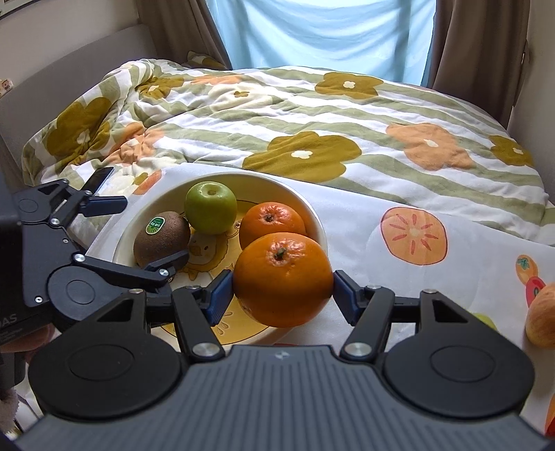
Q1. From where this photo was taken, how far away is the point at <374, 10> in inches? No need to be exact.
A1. ~39 in

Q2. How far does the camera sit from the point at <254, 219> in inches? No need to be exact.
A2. ~8 in

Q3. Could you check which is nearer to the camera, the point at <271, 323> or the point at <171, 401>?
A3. The point at <171, 401>

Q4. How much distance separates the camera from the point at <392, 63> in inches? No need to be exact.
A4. ~47 in

